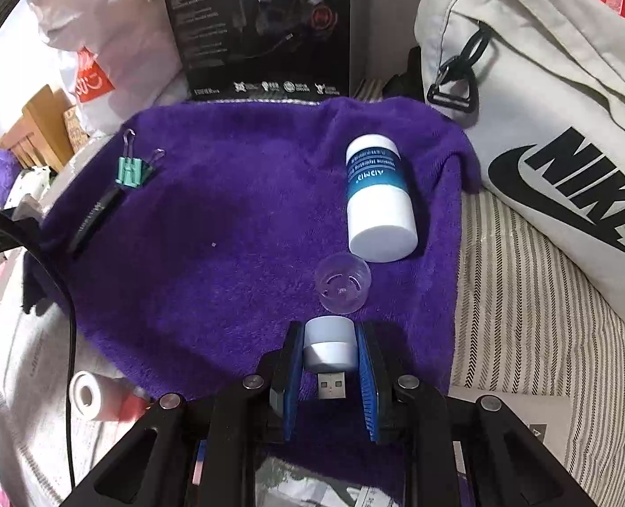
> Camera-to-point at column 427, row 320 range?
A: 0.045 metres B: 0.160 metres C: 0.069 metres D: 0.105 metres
D
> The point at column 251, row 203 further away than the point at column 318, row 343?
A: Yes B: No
A
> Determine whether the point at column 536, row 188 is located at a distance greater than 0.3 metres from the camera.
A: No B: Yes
A
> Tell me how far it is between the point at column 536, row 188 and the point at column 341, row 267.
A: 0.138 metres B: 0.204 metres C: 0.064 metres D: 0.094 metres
A
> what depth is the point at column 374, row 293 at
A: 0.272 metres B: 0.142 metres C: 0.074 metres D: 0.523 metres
B
